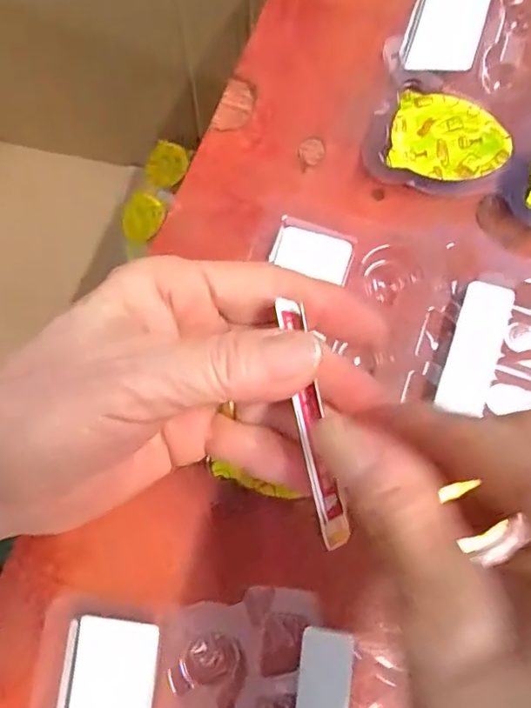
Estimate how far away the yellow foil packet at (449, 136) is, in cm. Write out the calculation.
Opposite edges: (387, 140), (512, 140)
Real span ≈ 5.6 cm
Span in pixels = 512 - 387 = 125 px
Focal length ≈ 570 px
Depth = focal length · real span / span in pixels = 570 · 5.6 / 125 = 25.5 cm
